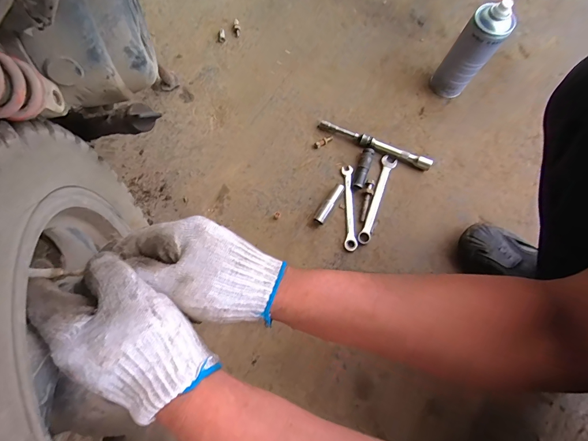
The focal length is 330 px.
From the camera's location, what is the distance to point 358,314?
0.270 m

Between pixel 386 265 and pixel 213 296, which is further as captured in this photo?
pixel 386 265

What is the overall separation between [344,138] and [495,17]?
0.294 metres

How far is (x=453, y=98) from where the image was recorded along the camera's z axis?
0.682 metres

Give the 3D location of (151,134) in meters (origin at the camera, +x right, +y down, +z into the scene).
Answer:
(-0.271, -0.164, 0.617)

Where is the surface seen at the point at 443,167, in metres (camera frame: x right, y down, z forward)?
(0.281, -0.101, 0.637)

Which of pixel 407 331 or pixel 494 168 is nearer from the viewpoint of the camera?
pixel 407 331

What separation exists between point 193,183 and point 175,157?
0.066 metres

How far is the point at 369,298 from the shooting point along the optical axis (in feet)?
0.901

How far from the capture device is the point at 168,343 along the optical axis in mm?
219

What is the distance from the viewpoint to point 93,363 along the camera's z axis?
20.9 centimetres

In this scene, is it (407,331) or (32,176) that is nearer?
(32,176)

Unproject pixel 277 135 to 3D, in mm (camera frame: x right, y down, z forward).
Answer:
(-32, -164, 639)

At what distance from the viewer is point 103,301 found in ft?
0.739

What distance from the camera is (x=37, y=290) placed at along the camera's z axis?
236 mm

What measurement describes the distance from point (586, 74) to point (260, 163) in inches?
18.12

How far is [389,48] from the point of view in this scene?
0.710 metres

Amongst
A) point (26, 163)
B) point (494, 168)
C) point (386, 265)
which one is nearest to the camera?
point (26, 163)

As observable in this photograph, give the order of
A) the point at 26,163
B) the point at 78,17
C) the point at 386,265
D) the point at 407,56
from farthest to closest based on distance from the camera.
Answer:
the point at 407,56 → the point at 386,265 → the point at 78,17 → the point at 26,163

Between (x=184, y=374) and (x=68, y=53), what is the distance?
26.3 cm

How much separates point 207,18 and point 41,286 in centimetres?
68.4

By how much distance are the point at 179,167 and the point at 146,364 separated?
17.68 inches

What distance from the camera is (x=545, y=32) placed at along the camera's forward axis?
770 mm
